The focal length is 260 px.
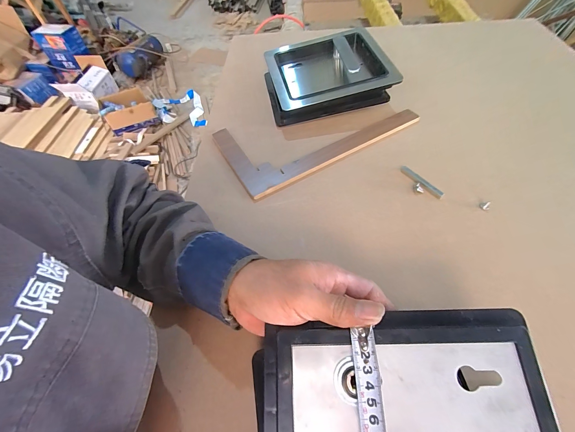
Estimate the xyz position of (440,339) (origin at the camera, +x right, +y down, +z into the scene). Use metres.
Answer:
(0.120, 0.096, 0.206)

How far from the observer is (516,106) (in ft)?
1.703

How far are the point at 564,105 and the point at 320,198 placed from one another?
1.729 ft

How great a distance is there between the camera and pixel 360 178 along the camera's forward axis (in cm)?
41.8

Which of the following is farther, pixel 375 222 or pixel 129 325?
pixel 375 222

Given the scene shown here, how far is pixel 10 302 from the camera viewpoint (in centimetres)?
15.3

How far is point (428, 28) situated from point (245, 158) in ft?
2.096

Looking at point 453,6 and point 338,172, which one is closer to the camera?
point 338,172

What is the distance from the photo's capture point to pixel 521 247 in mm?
342

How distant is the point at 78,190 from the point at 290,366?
0.250 meters

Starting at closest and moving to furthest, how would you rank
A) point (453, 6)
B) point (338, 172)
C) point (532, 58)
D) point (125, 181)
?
point (125, 181)
point (338, 172)
point (532, 58)
point (453, 6)

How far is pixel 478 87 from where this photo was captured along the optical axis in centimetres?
55.2

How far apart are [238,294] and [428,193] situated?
1.034ft

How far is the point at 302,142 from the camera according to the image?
476 millimetres

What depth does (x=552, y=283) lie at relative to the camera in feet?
1.033

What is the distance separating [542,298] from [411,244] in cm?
14.9

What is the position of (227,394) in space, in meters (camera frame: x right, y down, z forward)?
(-0.060, 0.179, 0.265)

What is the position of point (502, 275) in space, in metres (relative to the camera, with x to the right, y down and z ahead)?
(0.263, 0.072, 0.321)

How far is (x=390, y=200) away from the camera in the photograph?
0.391 metres

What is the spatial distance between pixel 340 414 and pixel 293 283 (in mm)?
98

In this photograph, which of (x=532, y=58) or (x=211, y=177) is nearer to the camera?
(x=211, y=177)

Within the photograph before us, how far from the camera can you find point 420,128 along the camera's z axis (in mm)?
479

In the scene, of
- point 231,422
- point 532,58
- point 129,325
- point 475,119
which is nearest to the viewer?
point 129,325
